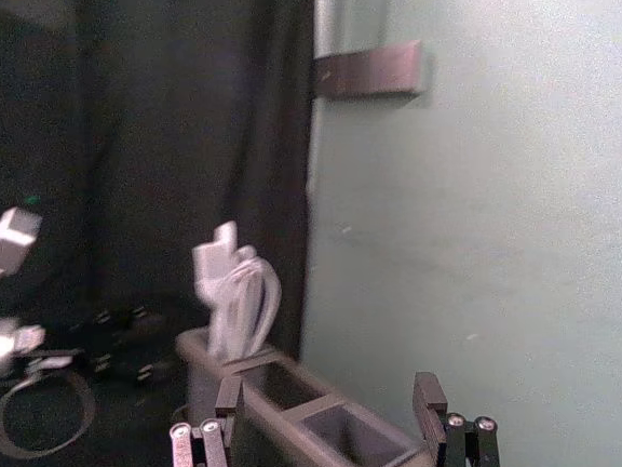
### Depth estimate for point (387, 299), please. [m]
0.90

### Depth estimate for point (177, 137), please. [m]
0.87

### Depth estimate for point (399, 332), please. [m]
0.88

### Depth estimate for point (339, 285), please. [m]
0.98

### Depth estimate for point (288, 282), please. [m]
1.02

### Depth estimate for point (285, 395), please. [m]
0.34

